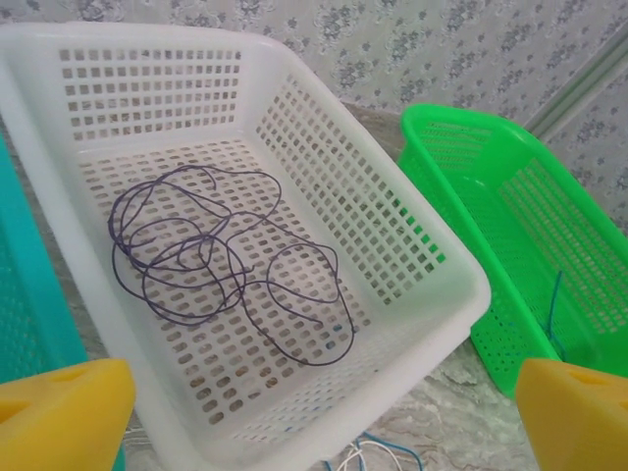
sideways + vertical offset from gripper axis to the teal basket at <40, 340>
It's 5.0in left and 1.7in down.
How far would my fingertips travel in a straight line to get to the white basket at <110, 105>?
Around 13.5in, I'd say.
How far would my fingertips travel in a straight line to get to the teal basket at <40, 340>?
Around 5.8in, I'd say.
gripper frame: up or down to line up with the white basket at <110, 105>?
Shift up.
